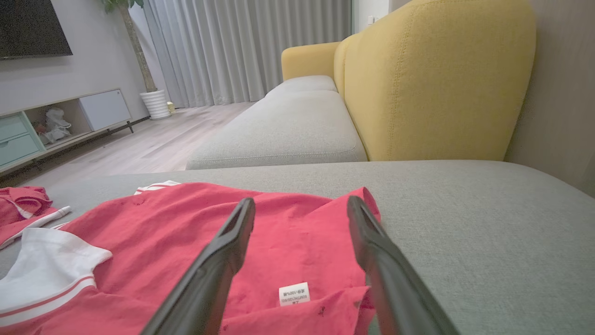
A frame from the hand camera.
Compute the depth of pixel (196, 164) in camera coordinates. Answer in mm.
691 mm.
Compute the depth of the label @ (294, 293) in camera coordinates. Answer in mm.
197 mm.
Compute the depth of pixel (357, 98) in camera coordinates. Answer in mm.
927 mm.
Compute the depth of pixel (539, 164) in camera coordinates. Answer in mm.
470 mm.
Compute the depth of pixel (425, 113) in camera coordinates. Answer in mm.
508 mm.
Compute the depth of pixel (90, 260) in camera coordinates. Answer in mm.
249 mm.
